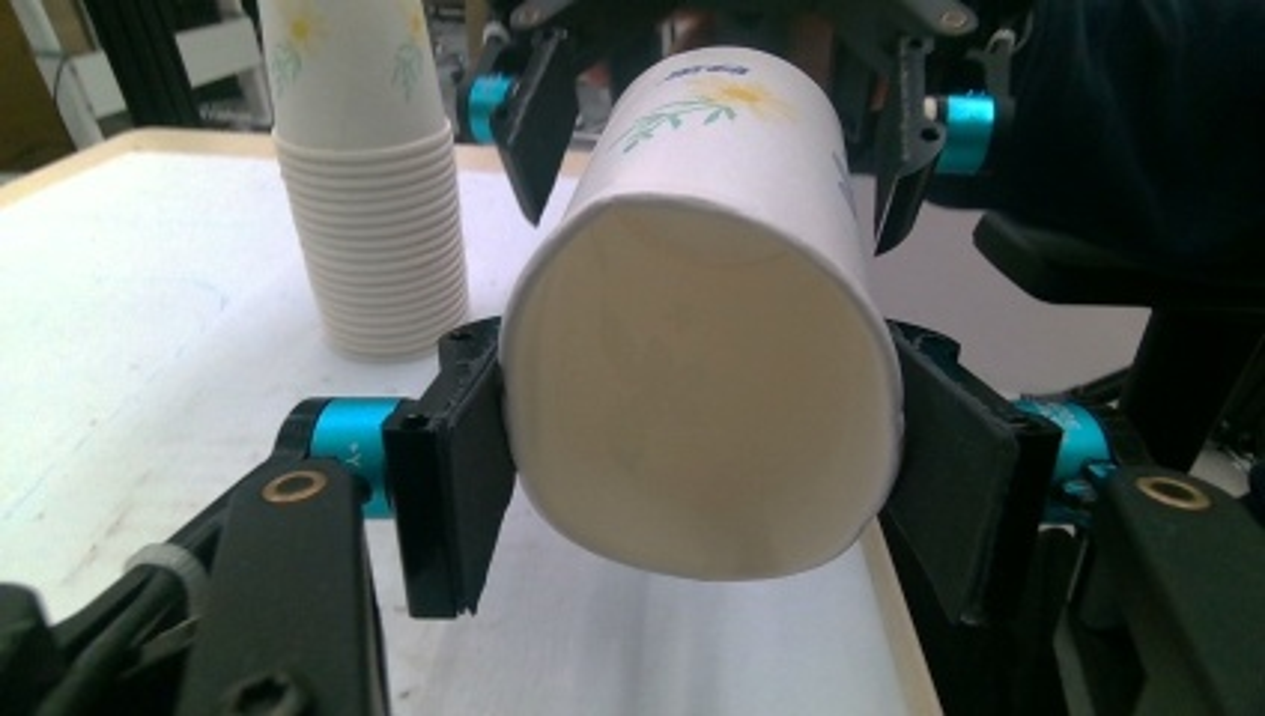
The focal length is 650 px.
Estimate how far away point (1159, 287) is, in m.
0.302
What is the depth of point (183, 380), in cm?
28.9
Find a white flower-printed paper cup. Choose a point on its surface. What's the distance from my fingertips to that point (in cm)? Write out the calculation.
Where the fingertips would meet: pixel (688, 400), depth ≈ 11.4 cm
White flower-printed paper cup: pixel (702, 359), depth ≈ 8.4 cm
Forward = object depth − fingertip depth = 8.4 − 11.4 = -3.0 cm
Right of the fingertips ≈ -0.1 cm
Down from the fingertips ≈ -0.7 cm
Distance = √(forward² + right² + down²) = √((-3.0)² + (-0.1)² + (-0.7)²) = 3.1 cm
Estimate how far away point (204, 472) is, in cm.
24.6
